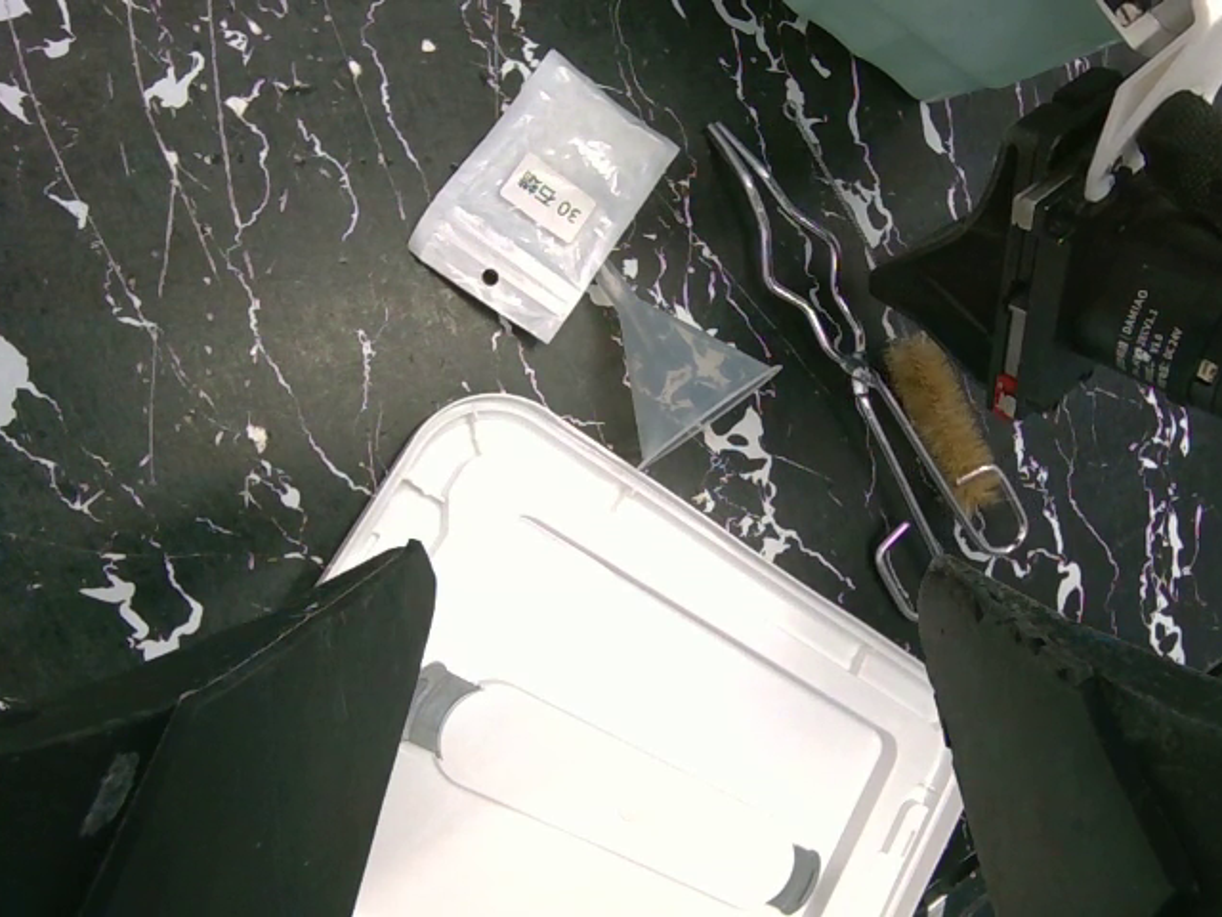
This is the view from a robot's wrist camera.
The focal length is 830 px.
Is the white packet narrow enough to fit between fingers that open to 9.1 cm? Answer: yes
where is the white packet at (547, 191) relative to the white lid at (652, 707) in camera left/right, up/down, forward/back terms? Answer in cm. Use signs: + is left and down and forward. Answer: (3.6, -19.2, -3.2)
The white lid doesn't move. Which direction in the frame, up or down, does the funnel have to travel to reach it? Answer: down
